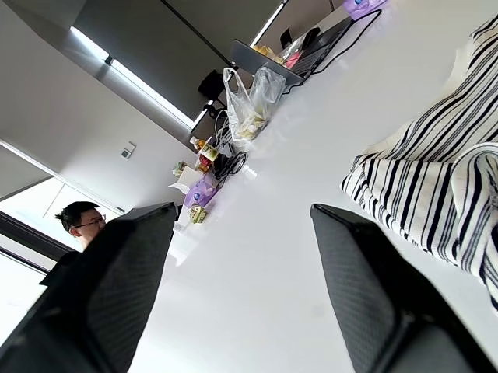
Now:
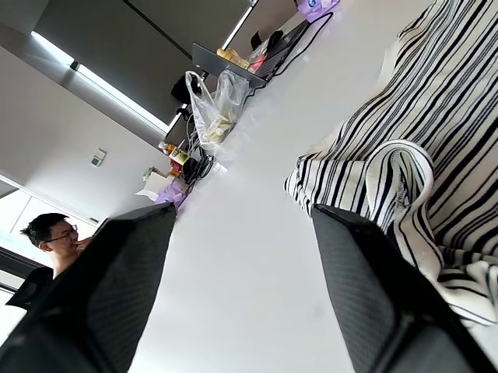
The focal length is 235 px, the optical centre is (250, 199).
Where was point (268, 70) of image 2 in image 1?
[306, 68]
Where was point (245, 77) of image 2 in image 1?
[282, 74]
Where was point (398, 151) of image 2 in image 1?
[484, 155]
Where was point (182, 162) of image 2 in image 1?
[212, 158]
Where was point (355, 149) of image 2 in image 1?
[426, 150]
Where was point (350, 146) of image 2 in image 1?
[419, 147]
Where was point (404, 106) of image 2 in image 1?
[483, 109]
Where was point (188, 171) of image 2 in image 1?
[219, 166]
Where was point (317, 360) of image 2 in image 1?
hidden
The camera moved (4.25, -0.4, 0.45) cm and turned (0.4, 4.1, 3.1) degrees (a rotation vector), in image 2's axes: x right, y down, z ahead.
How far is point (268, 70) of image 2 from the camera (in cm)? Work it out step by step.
Match in image 1: (306, 68)
Lens distortion: small
Corrected for the turn = (306, 68) rotated by (-0.4, -4.1, -3.1) degrees = (281, 70)
Disparity in x = 281 − 268 = 13 px
Pixels from centre = 281 − 250 = 31 px
Depth = (focal length × move right − pixels from centre × move ahead) / disparity = (235 × 4.25 − 31 × 0.45) / 13 = (998.75 − 13.95) / 13 = 984.8 / 13 = 75.8 cm
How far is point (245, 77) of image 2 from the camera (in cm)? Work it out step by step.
Match in image 1: (282, 74)
Lens distortion: small
Corrected for the turn = (282, 74) rotated by (-0.4, -4.1, -3.1) degrees = (258, 76)
Disparity in x = 258 − 245 = 13 px
Pixels from centre = 258 − 250 = 8 px
Depth = (focal length × move right − pixels from centre × move ahead) / disparity = (235 × 4.25 − 8 × 0.45) / 13 = (998.75 − 3.6) / 13 = 995.15 / 13 = 76.5 cm
